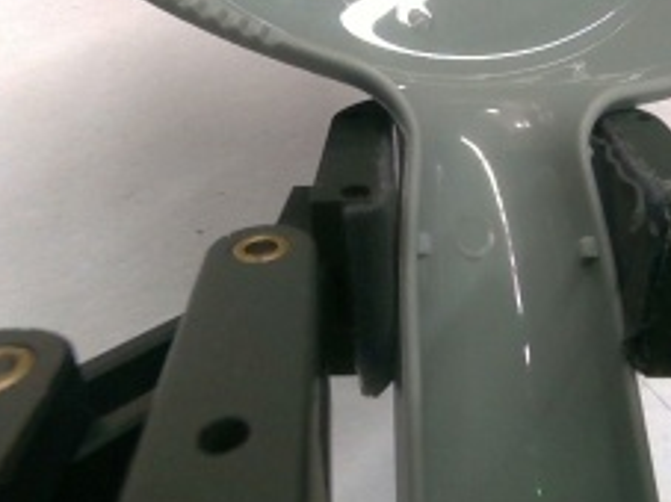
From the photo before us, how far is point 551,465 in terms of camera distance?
0.079 m

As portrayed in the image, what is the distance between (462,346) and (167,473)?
0.145 ft

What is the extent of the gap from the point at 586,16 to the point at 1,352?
12.1 cm

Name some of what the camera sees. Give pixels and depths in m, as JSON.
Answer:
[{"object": "handle", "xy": [509, 346], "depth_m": 0.086}]

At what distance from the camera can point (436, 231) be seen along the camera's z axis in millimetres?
94

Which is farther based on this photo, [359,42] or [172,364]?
[359,42]

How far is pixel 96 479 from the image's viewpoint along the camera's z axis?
7.0 centimetres

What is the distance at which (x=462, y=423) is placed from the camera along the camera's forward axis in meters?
0.082

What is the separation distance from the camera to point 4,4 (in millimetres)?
229

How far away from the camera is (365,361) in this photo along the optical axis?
0.088 meters

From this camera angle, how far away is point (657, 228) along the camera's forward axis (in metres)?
0.076

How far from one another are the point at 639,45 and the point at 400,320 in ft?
0.259

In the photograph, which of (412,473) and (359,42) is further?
(359,42)

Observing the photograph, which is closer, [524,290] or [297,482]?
[297,482]

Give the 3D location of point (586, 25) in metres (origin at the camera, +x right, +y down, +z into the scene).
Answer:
(0.054, -0.048, 0.128)

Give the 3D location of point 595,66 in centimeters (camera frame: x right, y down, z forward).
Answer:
(5.0, -3.6, 11.7)

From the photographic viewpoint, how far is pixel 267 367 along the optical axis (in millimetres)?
63

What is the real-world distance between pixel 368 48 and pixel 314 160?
0.290 feet
